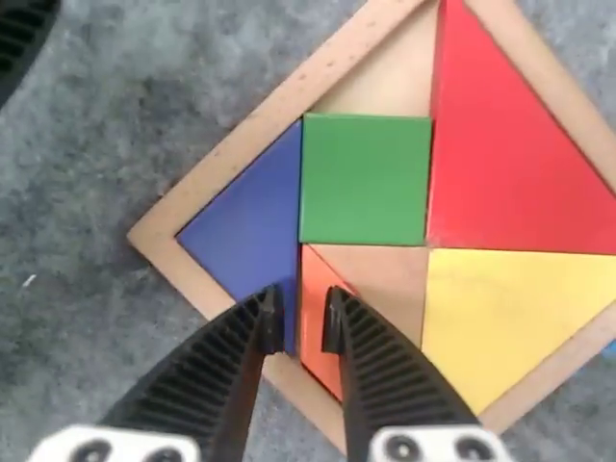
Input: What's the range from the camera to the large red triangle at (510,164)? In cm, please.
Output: 12.3 cm
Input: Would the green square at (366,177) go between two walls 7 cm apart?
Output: yes
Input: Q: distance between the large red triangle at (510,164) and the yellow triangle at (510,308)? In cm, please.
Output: 4.2 cm
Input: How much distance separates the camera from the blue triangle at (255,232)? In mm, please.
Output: 127 mm
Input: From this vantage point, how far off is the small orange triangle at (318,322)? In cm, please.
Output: 12.9 cm
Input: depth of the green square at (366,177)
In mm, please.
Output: 124 mm
